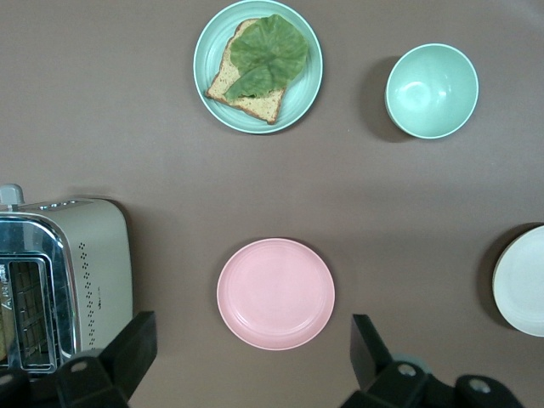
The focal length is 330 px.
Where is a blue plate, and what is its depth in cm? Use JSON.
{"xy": [301, 93], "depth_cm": 51.9}
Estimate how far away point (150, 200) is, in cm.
55.5
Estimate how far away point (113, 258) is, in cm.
49.2
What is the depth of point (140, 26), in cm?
51.8
